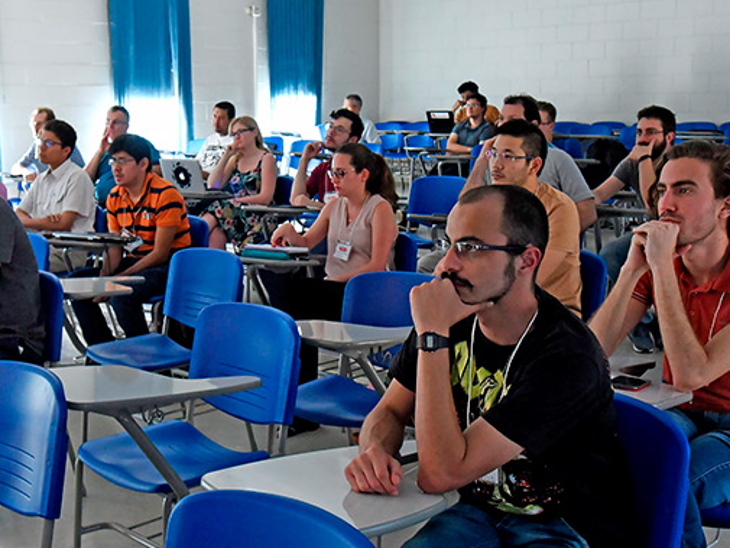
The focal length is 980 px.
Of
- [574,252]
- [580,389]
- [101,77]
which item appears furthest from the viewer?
[101,77]

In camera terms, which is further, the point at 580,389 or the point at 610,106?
the point at 610,106

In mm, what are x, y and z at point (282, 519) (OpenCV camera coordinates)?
(-111, 329, 1304)

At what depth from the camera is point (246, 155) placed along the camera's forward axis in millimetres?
6773

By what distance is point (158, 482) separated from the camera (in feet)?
7.79

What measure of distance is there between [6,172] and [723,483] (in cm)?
915

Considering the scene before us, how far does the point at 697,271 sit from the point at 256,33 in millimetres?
10839

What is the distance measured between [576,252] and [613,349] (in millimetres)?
1119

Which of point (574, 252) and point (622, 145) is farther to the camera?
point (622, 145)

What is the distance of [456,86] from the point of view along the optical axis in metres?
13.5

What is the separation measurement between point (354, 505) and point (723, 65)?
1066 cm

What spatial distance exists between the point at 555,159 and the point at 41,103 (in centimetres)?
716

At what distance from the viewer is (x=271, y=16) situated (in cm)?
1272

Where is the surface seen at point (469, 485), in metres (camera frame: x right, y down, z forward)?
(0.19, 0.39, 1.83)

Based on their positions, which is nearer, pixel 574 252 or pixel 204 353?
pixel 204 353

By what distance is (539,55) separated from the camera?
12.6 meters

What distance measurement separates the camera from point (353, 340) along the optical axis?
9.27ft

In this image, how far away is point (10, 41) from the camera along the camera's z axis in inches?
394

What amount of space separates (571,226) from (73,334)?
224 cm

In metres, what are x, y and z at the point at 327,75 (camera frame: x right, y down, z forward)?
(-0.54, -2.78, 13.80)

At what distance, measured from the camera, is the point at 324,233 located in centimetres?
436

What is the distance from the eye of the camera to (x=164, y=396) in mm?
2303

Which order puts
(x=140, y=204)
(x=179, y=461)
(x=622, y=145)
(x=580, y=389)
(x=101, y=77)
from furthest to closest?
(x=101, y=77) > (x=622, y=145) > (x=140, y=204) > (x=179, y=461) > (x=580, y=389)
